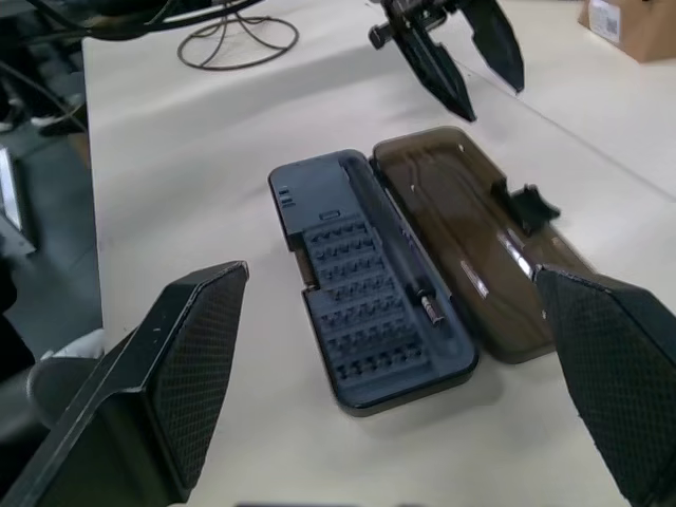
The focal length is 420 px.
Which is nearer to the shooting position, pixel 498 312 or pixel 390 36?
pixel 498 312

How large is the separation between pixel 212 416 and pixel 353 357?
151 millimetres

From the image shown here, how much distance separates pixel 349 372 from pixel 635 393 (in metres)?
0.161

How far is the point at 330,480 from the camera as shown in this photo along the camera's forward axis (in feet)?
0.632

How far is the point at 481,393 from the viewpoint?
0.705 feet

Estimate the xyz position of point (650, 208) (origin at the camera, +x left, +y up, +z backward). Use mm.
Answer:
(-223, 31, -289)

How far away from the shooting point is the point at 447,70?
292mm

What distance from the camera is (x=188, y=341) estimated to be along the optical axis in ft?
0.224

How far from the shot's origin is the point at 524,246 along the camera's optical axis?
0.268 m

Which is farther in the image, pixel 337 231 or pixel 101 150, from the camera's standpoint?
pixel 101 150

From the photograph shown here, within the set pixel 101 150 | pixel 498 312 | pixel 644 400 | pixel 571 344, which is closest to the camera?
pixel 644 400

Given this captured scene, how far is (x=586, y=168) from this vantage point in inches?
12.82

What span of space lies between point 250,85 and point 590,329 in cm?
46.6

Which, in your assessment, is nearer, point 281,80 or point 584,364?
point 584,364

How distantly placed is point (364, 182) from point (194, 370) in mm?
255

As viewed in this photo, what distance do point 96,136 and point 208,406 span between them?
1.455 feet

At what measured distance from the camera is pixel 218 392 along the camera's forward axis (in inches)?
3.21

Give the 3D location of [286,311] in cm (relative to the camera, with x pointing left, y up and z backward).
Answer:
(2.9, -3.7, -26.0)

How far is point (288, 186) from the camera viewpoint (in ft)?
1.040

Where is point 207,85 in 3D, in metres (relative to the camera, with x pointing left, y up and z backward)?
(0.146, 0.195, -0.482)

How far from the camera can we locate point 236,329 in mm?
93

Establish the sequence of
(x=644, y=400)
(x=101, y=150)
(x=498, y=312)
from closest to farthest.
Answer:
1. (x=644, y=400)
2. (x=498, y=312)
3. (x=101, y=150)

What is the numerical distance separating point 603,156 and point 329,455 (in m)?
0.312
